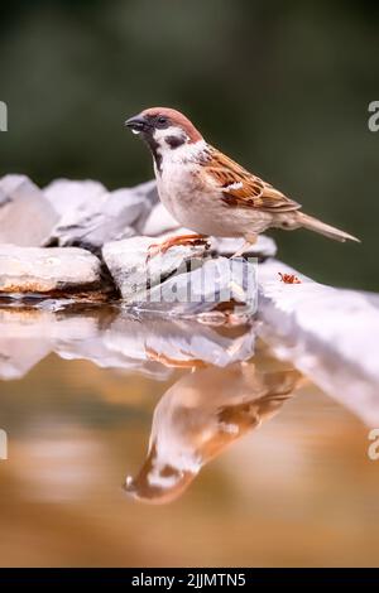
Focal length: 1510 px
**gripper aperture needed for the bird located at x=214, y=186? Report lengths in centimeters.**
6.3

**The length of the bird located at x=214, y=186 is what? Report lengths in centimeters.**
13.5

